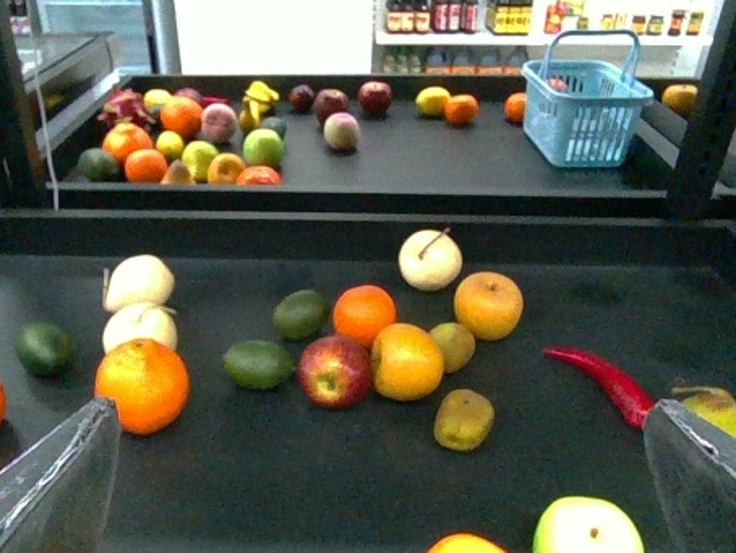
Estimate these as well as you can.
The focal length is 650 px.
Question: What's the distance to the yellow lemon-like fruit at (433,101) from the camera position?
Answer: Around 1627 mm

Question: Depth to pixel (263,153), please.
Answer: Around 1276 mm

Question: Please determine how far apart pixel (154,462) and pixel (111,146) are.
Answer: Around 795 mm

